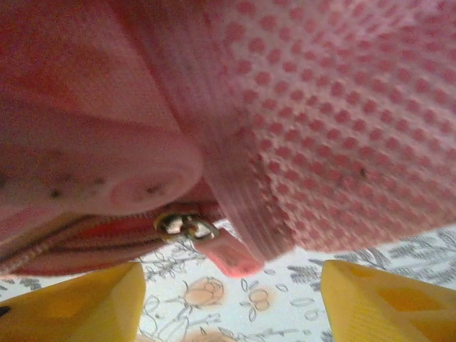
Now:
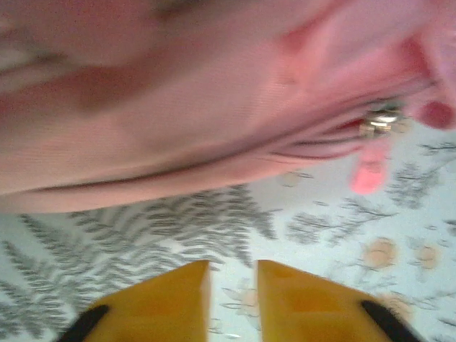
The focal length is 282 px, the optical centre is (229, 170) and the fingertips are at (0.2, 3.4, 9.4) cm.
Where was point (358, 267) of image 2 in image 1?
[180, 304]
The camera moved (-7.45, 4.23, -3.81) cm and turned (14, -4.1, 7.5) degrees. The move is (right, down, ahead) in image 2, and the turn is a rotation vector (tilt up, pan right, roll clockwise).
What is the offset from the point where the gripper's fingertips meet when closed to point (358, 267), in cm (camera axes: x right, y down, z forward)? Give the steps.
In image 1: (180, 304)
Lens distortion: small
With the camera's turn undone = (180, 304) rotated by (-14, 4.1, -7.5) degrees = (220, 405)
Shift in x = 220 - 358 = -138 px
Pixels from centre = 220 - 229 = -9 px
Depth = (focal length · move right - pixels from centre · move ahead) / shift = (282 · (-7.45) - (-9) · (-3.81)) / (-138) = (-2100.9 - 34.29) / (-138) = -2135.19 / (-138) = 15.5 cm
Right of the camera = (x - centre x) · depth / focal length = (358 - 229) · 15.5 / 282 = 7.1 cm
Down from the camera = (y - centre y) · depth / focal length = (267 - 170) · 15.5 / 282 = 5.3 cm
From the fingertips = (right, down, depth) - fingertips = (7.1, 5.3, 15.5) - (0.2, 3.4, 9.4) = (6.9, 1.9, 6.1) cm
Between the fingers? no
